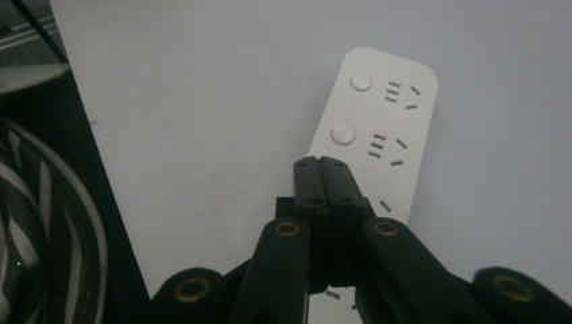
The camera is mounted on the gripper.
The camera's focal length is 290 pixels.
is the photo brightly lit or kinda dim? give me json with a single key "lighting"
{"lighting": "dim"}
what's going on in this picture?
a black gripper is held over a white power strip lying on a pale tabletop, with some striped fabric off to the left.
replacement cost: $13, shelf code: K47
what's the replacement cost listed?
the replacement cost is $13.
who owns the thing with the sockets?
i can't tell who owns it from a photo.
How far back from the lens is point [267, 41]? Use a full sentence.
The image puts point [267, 41] at a depth of 25.1 centimetres.
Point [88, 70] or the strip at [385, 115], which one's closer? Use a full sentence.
In this photo, of the strip at [385, 115] and point [88, 70], the one closer to the camera is the strip at [385, 115].
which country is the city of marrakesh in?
morocco
